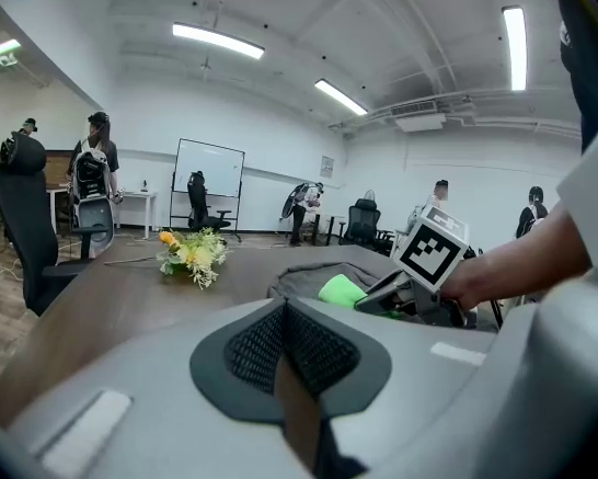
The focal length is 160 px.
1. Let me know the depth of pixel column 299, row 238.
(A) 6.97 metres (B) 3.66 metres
(B) 3.66 metres
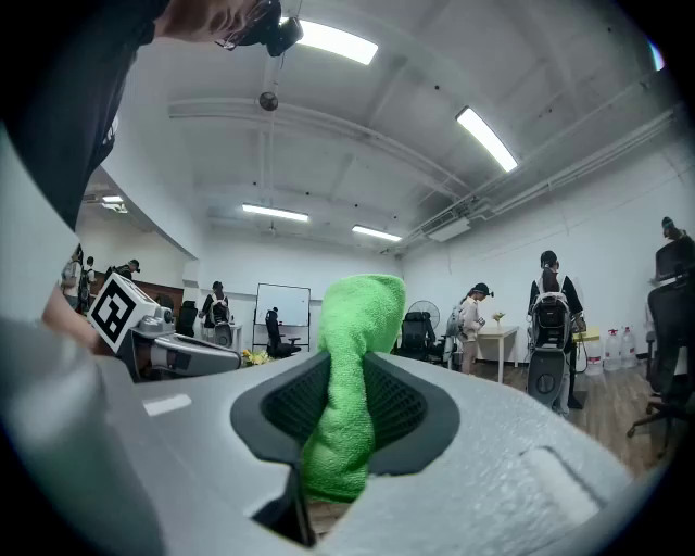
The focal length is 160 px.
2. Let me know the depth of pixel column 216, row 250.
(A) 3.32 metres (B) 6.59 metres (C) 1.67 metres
(A) 3.32 metres
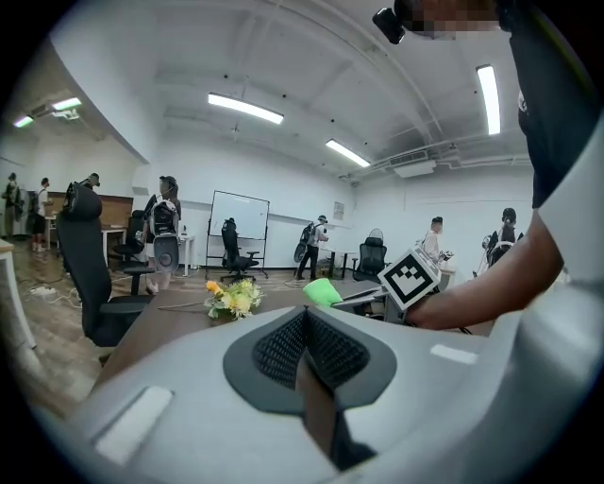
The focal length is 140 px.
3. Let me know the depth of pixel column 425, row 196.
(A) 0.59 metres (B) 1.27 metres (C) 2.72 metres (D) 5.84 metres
(C) 2.72 metres
